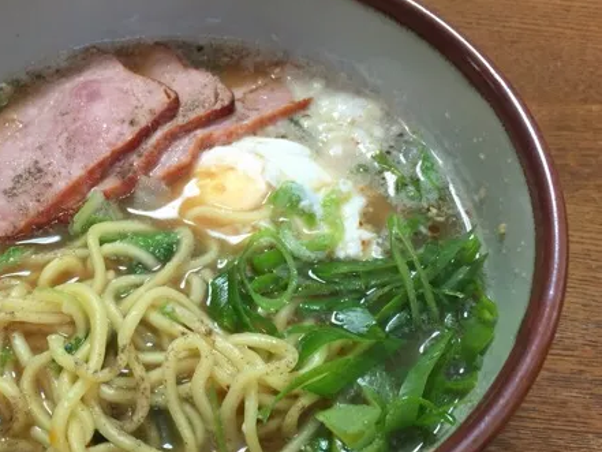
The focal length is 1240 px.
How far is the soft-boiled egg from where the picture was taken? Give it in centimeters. 32.5 cm
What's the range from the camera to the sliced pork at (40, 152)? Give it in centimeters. 32.6 cm
